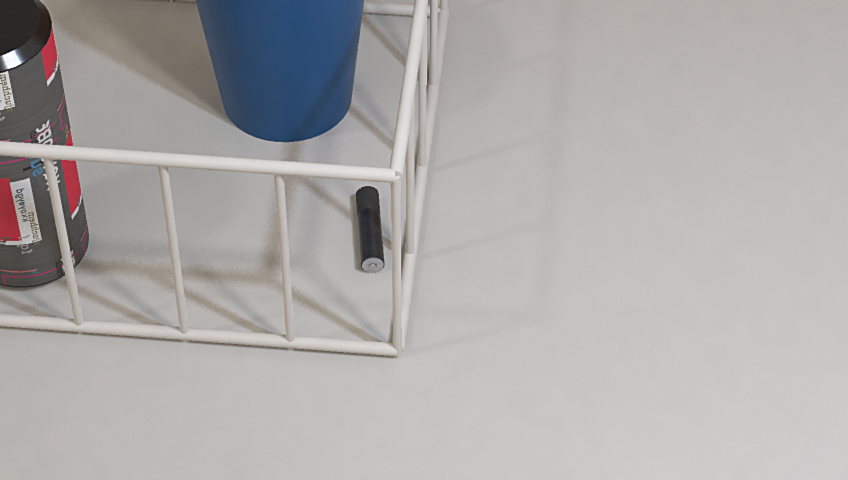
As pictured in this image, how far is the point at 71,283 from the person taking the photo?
852mm

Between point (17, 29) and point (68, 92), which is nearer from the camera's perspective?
point (17, 29)

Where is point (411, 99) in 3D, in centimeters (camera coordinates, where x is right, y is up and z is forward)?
(-0.5, 5.6, 81.5)

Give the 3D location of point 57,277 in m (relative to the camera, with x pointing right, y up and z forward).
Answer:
(-0.160, -0.016, 0.891)

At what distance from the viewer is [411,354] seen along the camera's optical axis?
34.22 inches

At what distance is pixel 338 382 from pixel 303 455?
40 mm

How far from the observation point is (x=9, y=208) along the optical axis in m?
0.852

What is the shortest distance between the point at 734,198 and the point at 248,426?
0.251 meters

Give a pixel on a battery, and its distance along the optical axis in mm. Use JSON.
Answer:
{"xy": [370, 229], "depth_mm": 904}

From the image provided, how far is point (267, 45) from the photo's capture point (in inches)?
35.47

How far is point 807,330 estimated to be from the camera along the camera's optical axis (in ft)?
2.882

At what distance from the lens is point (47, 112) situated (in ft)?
2.719

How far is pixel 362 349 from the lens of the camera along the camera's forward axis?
0.864 m

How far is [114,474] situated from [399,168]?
0.173 metres

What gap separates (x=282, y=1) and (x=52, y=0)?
19.4 cm

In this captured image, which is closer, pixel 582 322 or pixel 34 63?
pixel 34 63

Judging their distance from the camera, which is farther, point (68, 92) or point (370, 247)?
point (68, 92)

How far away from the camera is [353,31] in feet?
3.030
